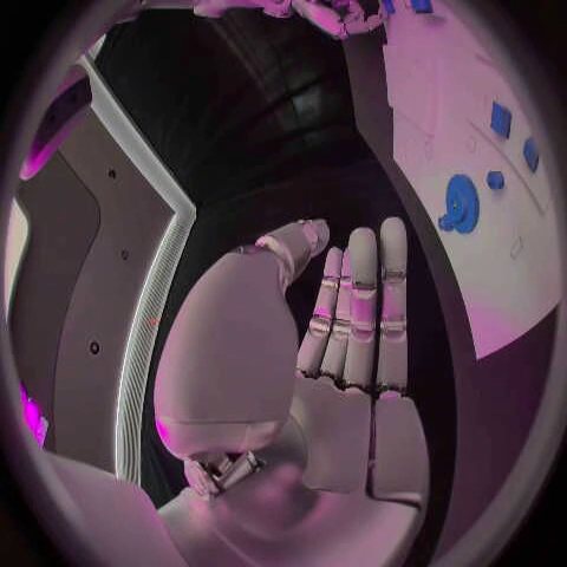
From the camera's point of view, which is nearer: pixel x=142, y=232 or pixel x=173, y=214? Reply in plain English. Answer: Pixel x=142, y=232 is the nearer one.
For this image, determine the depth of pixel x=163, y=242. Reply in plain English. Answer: That's 1.32 metres.
